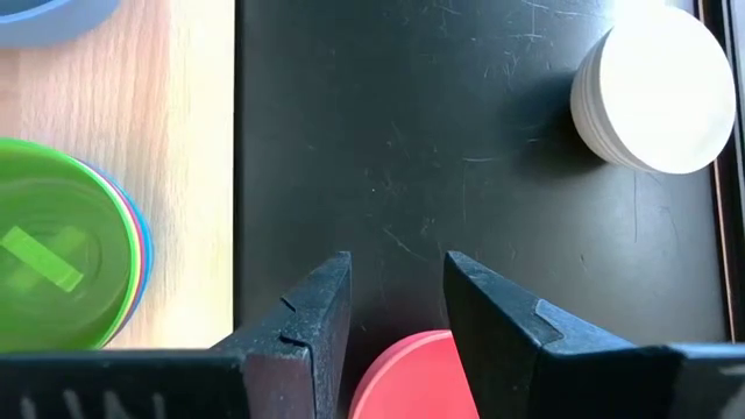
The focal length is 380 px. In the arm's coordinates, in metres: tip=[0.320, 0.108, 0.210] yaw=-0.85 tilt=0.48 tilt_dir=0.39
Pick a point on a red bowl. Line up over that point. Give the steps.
Red bowl: pixel (410, 375)
Spot straight below the gripper: (340, 254)
Error right in the picture ≈ 0.054 m
Error up in the picture ≈ -0.095 m
Picture right, in the arm's axes = (cos(yaw), sin(yaw)) = (cos(-0.85), sin(-0.85)) = (0.660, -0.751)
Picture up, in the arm's axes = (-sin(yaw), cos(yaw)) = (0.751, 0.660)
Move = error right · picture right + error up · picture up = 0.054 · (0.660, -0.751) + (-0.095) · (0.751, 0.660) = (-0.036, -0.103) m
Goal = tip + move = (0.320, 0.108) + (-0.036, -0.103) = (0.284, 0.005) m
Length of the move = √((-0.036)² + (-0.103)²) = 0.109 m
Lined up before the move (within 0.02 m)? 0.109 ≥ 0.02, so no
